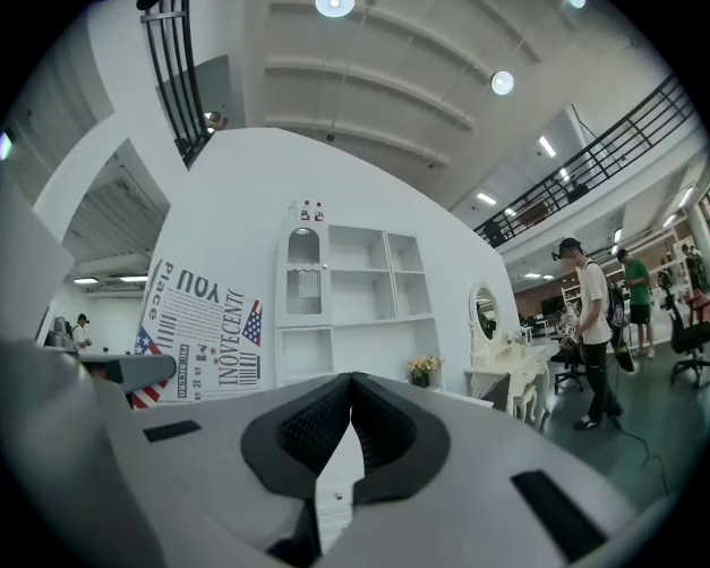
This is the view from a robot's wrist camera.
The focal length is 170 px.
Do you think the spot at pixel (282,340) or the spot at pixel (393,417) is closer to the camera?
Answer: spot at pixel (393,417)
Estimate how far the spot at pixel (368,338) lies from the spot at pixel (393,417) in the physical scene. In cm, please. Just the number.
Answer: 113
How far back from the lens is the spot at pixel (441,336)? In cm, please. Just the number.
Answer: 132
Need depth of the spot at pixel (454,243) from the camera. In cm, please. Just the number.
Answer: 180
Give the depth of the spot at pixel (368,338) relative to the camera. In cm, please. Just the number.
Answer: 115
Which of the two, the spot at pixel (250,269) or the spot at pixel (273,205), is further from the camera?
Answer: spot at pixel (273,205)
